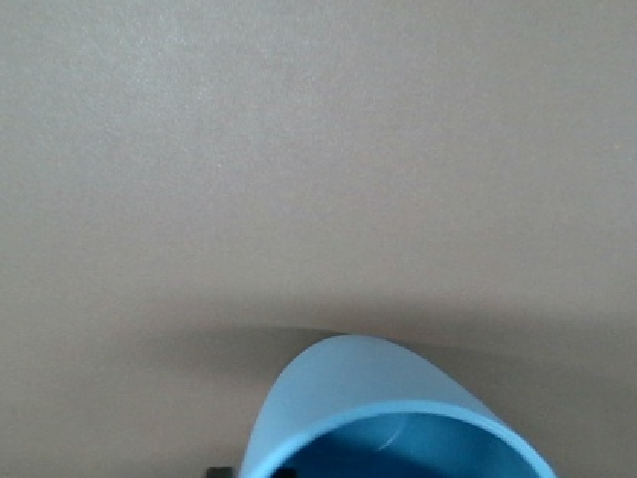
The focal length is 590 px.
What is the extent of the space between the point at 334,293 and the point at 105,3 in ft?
0.442

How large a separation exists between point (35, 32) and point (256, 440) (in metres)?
0.168

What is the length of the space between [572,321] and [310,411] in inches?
5.16

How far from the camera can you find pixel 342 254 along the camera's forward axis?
8.77 inches

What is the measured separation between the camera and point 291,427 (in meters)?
0.136

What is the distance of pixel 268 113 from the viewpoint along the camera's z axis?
0.219m

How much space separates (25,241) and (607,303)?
8.75 inches

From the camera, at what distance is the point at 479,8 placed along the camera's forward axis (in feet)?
0.714

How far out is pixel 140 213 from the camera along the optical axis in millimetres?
221

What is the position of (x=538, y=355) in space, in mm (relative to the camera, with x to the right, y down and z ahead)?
(84, 45, 227)

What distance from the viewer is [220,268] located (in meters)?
0.222

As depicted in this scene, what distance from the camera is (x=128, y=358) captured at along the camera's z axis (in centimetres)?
22.4

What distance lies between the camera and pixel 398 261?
0.732 feet

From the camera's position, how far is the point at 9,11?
215 mm

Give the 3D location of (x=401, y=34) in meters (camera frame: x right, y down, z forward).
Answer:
(0.029, -0.073, 0.218)

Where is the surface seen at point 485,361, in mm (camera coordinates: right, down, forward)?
(64, 47, 226)

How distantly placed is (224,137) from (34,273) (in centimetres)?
9.0

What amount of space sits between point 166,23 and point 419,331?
14.7cm
